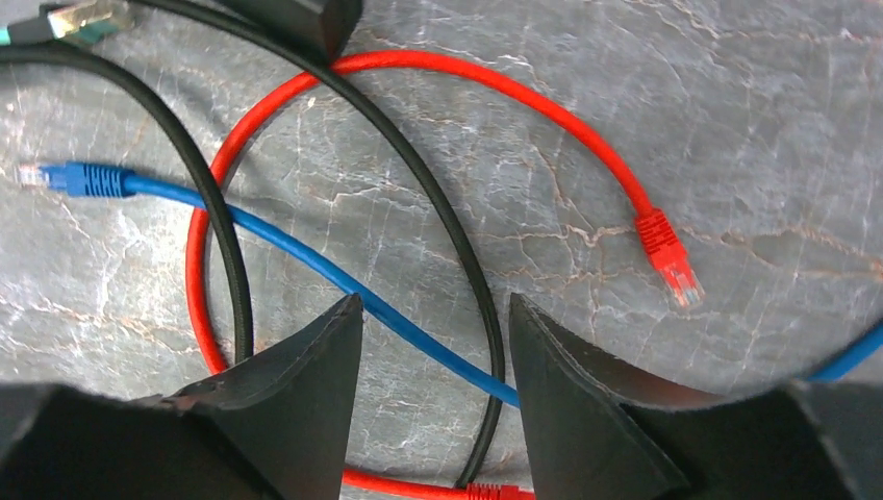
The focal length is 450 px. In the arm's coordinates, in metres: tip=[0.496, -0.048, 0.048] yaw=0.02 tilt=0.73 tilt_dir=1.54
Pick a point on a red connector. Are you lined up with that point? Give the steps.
Red connector: at (663, 247)
Going straight down, the gripper lands at: (432, 279)
Offset right in the picture: about 0.091 m
Offset up in the picture: about 0.014 m
Picture right, in the arm's axes = (cos(yaw), sin(yaw)) = (cos(0.02), sin(0.02)) = (1.000, 0.020)
Picture up, in the arm's axes = (-sin(yaw), cos(yaw)) = (-0.020, 1.000)
Move = offset right * picture right + offset up * picture up = 0.091 * (1.000, 0.020) + 0.014 * (-0.020, 1.000) = (0.091, 0.016) m
Goal = tip + move = (0.496, -0.048) + (0.091, 0.016) = (0.587, -0.032) m
Length of the move = sqrt(0.091^2 + 0.016^2) = 0.092 m
Lined up (within 0.02 m)? 0.092 >= 0.02, so no
